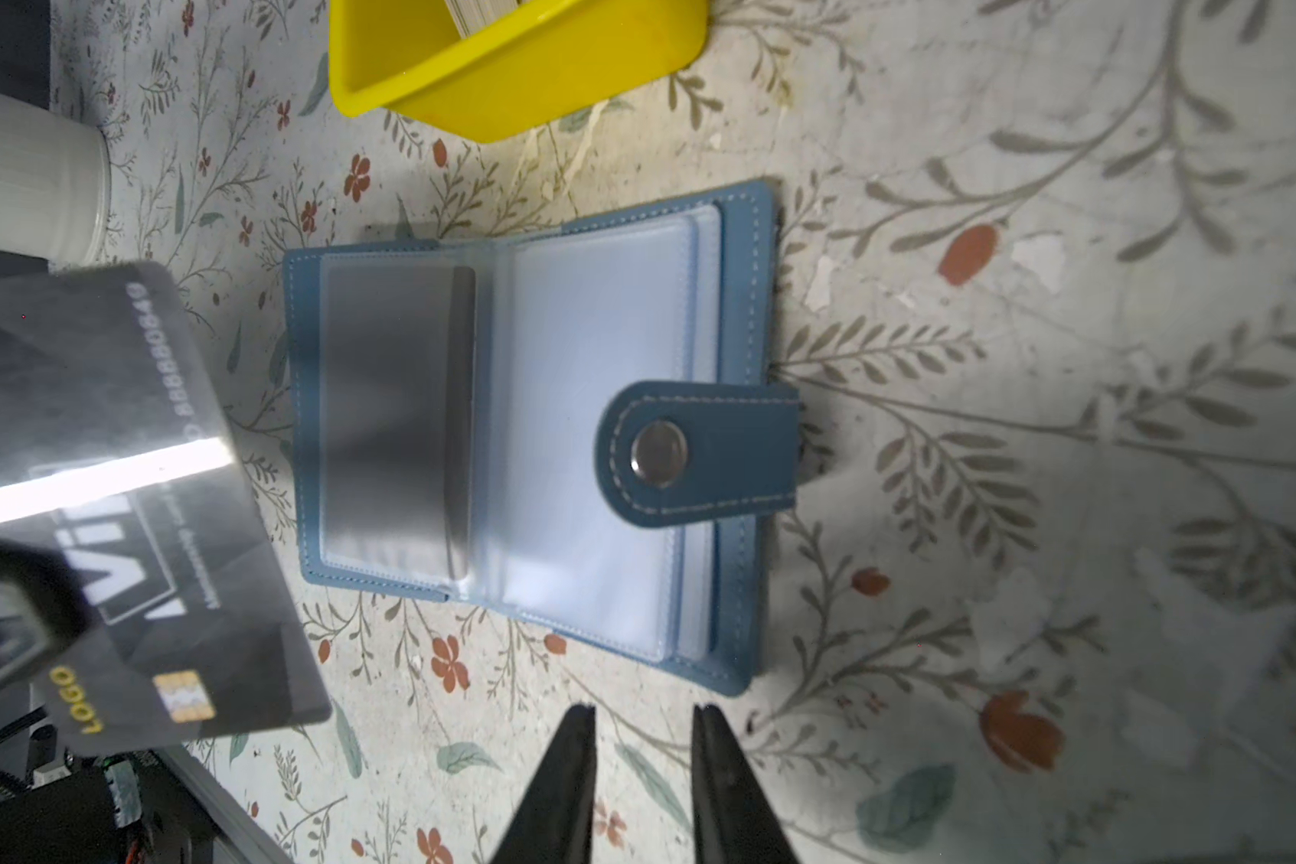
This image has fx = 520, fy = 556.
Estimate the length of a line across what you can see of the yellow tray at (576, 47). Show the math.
True span ≈ 8.8 cm
Opposite edges: (330, 66), (682, 66)
Span in the image = 682 - 330 = 352 px
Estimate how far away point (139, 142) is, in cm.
31.6
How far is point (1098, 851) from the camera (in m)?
0.09
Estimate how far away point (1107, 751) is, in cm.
8.6
